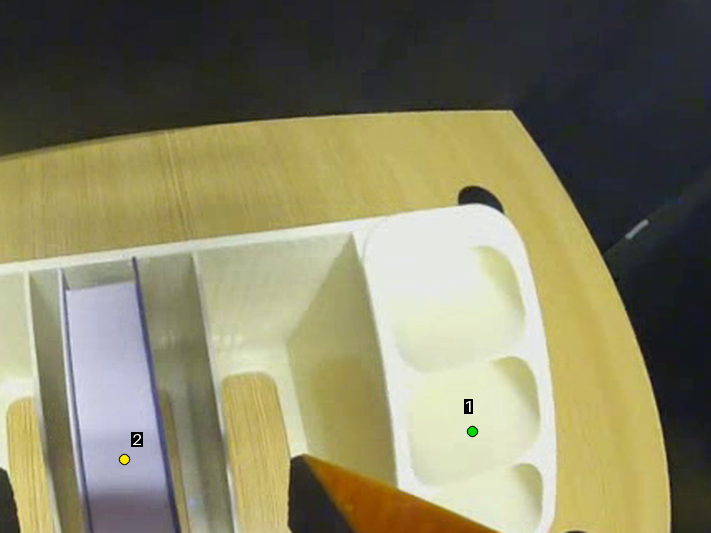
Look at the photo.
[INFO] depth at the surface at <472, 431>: 11.3 inches.
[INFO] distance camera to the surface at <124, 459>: 5.9 inches.
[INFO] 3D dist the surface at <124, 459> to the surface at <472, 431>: 7.8 inches.
